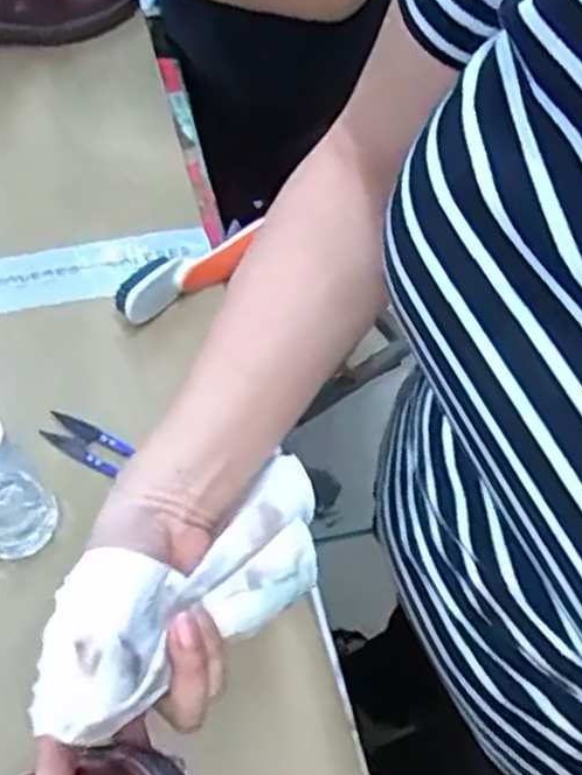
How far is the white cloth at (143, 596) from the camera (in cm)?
37.9
